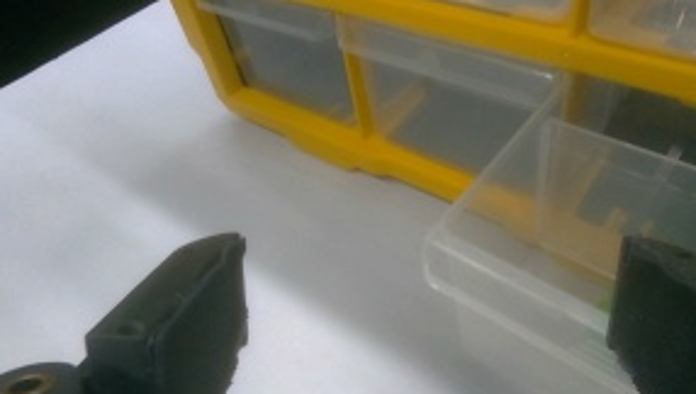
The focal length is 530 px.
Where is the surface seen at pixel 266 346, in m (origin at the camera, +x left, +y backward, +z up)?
(0.041, -0.264, -0.075)

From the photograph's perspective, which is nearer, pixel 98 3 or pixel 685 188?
pixel 685 188

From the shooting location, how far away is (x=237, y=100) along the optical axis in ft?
1.26

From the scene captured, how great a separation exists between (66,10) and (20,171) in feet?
0.89

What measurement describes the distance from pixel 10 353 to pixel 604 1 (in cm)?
32.9

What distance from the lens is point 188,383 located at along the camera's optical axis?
74 millimetres

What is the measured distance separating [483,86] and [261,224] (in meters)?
0.16

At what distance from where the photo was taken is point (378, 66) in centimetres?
28.5

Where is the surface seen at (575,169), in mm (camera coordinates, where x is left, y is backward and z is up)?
(-89, -202, 11)

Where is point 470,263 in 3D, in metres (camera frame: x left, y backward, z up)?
(-0.036, -0.152, -0.020)

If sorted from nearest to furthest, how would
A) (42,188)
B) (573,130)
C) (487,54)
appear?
(573,130) → (487,54) → (42,188)

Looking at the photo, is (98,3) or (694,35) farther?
(98,3)

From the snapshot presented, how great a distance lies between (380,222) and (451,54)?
0.11 m

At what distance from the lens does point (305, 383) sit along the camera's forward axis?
24.5 centimetres

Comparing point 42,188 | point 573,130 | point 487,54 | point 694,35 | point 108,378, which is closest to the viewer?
point 108,378

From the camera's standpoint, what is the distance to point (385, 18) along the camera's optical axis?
24.9 centimetres

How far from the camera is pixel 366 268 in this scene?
28.7cm

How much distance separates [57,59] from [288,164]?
311 mm

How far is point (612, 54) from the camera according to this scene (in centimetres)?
18.6

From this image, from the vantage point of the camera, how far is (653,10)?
171mm

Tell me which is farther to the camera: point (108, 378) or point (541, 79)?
point (541, 79)

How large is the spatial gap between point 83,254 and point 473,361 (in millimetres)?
246

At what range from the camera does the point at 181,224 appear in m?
0.34
